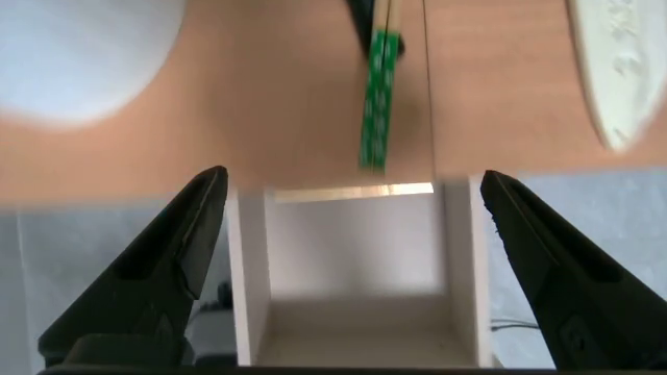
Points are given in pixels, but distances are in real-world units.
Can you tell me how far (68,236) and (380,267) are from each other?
98.8cm

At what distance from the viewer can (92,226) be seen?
1021 millimetres

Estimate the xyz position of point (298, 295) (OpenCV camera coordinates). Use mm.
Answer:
(-60, 194, 617)

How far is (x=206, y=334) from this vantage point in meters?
0.745

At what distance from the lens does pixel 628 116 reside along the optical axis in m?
0.207

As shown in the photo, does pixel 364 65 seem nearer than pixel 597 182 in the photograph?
Yes

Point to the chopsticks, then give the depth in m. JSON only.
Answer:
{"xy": [377, 104], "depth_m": 0.211}

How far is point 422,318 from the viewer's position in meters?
0.595

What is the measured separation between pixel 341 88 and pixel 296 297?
484 millimetres

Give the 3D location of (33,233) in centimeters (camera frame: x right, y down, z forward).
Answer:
(-91.7, 14.0, 103.9)

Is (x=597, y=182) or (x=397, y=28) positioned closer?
(x=397, y=28)

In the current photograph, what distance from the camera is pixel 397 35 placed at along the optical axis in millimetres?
209

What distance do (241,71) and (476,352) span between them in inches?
18.80

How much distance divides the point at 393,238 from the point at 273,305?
0.811 ft

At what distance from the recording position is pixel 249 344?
1.621 feet

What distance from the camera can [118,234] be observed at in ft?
3.336

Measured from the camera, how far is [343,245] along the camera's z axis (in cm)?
61.3
